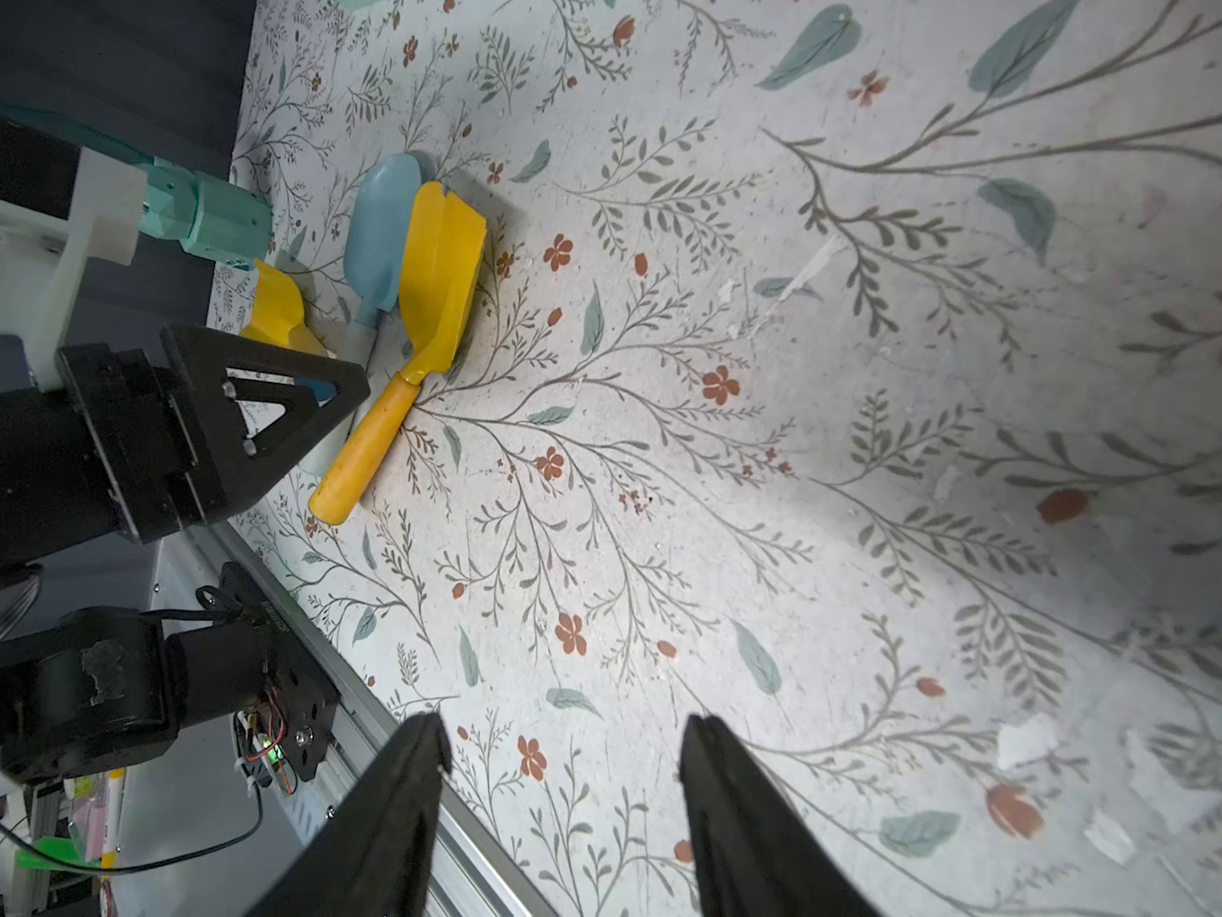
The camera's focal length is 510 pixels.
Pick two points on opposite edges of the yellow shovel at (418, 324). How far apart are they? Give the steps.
Physical span ≈ 18.8 cm
Edges: (354, 507), (462, 200)
Span in the image = √((462 − 354)² + (507 − 200)²) = 325 px
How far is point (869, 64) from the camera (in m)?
0.172
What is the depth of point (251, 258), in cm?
45.1
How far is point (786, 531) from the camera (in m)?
0.183
